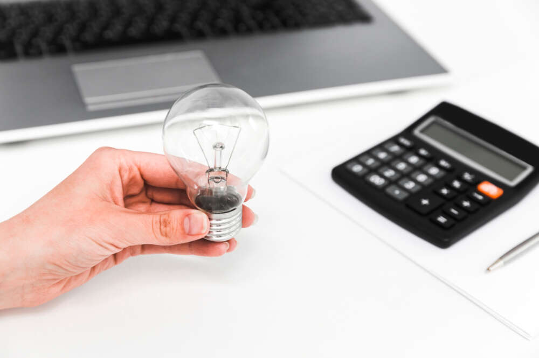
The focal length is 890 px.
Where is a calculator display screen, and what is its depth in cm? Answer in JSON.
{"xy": [473, 150], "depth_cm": 56.8}
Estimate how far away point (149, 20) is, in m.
0.685
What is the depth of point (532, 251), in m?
0.522
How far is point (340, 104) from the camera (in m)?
0.645
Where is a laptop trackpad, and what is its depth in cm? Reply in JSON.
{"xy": [142, 79], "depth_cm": 62.1}
